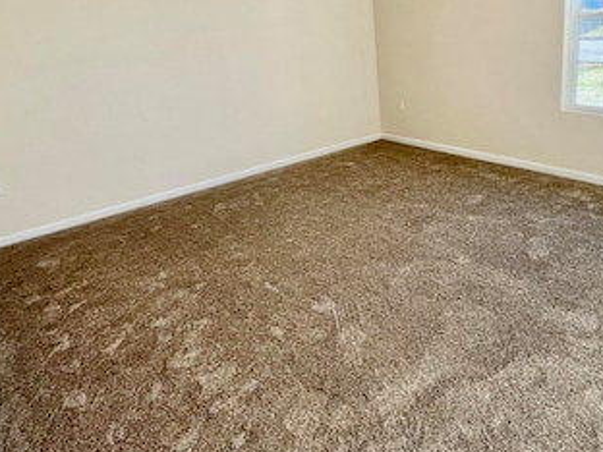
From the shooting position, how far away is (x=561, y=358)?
6.87ft

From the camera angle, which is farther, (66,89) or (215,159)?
(215,159)

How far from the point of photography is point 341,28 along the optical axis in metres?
5.04

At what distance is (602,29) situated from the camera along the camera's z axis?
3.36m

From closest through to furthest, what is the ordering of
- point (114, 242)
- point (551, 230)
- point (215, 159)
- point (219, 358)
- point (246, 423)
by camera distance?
point (246, 423) < point (219, 358) < point (551, 230) < point (114, 242) < point (215, 159)

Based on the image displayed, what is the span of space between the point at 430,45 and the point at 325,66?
42.6 inches

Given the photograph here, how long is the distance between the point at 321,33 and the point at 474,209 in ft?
8.24

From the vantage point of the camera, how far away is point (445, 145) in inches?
196

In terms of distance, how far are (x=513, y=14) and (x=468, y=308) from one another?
8.85ft

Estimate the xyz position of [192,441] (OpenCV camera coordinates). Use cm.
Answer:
(-38, 77, 203)

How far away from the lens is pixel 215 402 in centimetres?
219

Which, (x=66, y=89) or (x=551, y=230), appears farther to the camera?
(x=66, y=89)

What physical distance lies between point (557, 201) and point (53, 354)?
3246 mm

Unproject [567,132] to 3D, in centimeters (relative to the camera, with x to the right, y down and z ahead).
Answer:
(217, -77, 383)

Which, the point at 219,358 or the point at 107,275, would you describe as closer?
the point at 219,358

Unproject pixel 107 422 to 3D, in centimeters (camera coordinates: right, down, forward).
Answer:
(-73, 74, 219)

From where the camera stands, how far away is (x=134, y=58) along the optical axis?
4097mm

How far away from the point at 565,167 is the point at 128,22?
12.1ft

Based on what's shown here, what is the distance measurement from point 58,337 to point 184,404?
951mm

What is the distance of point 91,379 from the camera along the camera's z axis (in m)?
2.44

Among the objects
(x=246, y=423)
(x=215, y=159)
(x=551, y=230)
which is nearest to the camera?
(x=246, y=423)

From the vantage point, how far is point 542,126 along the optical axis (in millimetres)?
3988

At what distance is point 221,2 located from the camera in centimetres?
432
